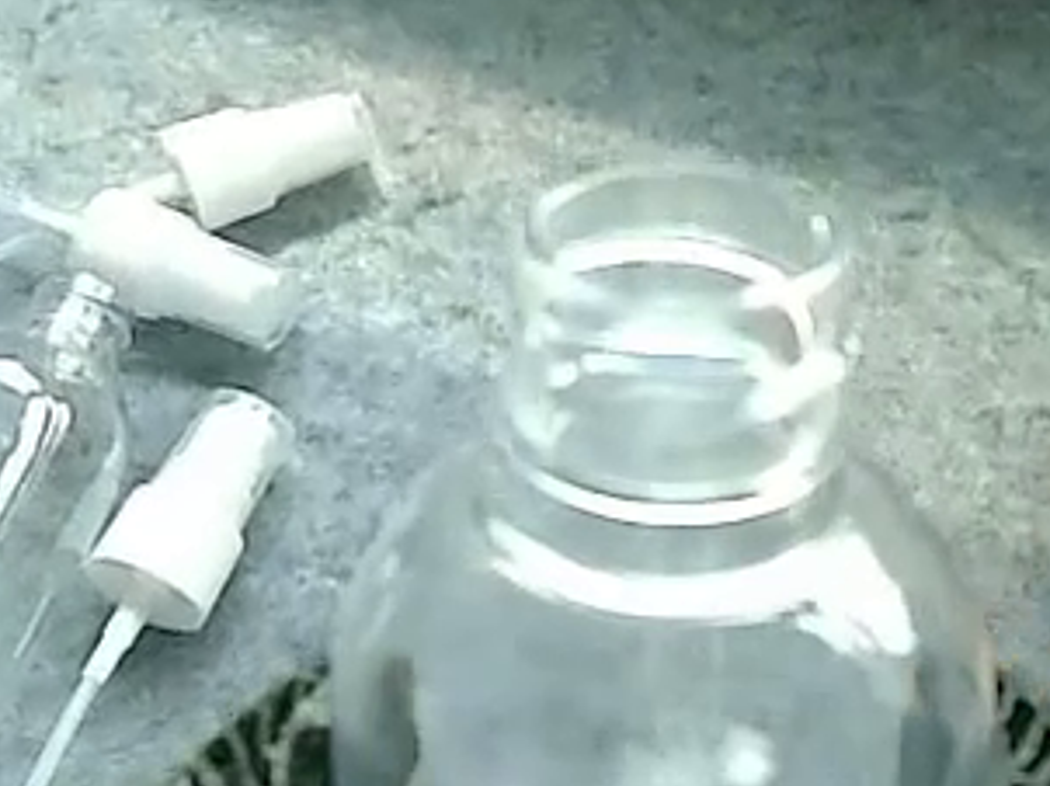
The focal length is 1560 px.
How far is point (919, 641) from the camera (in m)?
0.109
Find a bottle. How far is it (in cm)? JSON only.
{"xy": [672, 756], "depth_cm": 10.5}
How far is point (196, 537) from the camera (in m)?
0.274
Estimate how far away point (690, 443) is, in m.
0.104
